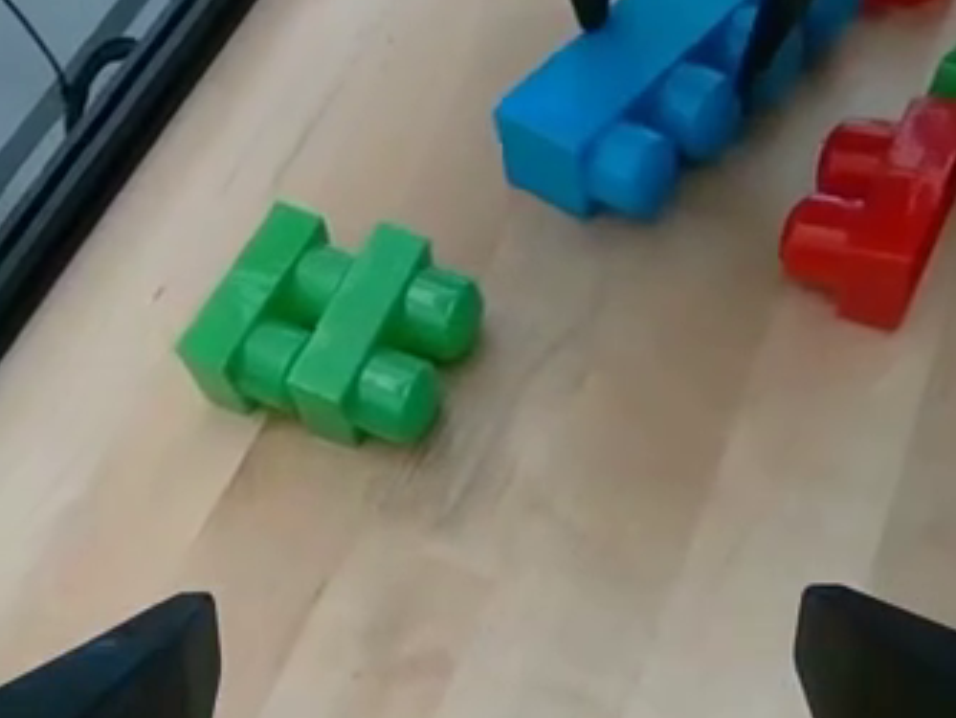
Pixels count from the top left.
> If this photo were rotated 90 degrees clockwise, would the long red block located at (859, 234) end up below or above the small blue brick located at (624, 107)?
Below
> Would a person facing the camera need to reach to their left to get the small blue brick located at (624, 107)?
Yes
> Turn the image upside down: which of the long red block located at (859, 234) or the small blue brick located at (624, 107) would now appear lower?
The small blue brick
